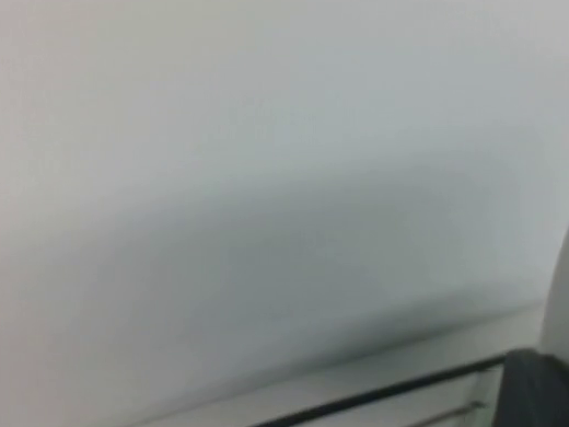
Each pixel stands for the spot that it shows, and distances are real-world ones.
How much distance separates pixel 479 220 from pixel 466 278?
0.069m

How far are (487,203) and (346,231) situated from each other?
13.1 cm

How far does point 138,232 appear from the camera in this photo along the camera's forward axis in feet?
1.470

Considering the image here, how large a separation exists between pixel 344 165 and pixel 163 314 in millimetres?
171

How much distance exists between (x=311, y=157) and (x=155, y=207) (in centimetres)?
11.3

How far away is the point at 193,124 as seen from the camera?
16.70 inches

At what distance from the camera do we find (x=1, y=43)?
370 millimetres

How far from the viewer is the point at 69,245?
1.428 ft

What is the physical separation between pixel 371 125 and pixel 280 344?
20.7cm

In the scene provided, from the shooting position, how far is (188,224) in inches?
17.96

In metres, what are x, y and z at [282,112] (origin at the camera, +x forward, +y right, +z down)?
(0.441, -0.001, -0.067)

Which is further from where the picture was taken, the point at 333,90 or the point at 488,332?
the point at 488,332

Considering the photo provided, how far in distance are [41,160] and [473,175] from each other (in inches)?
12.65

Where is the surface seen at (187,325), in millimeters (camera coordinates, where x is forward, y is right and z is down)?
(497, -73, 85)

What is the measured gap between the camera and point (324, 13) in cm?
41.2

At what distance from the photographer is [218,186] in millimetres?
454

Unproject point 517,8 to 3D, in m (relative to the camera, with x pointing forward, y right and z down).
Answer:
(0.449, 0.156, -0.138)

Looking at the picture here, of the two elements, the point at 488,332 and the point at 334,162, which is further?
the point at 488,332

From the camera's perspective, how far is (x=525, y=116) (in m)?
0.511

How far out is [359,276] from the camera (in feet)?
1.805
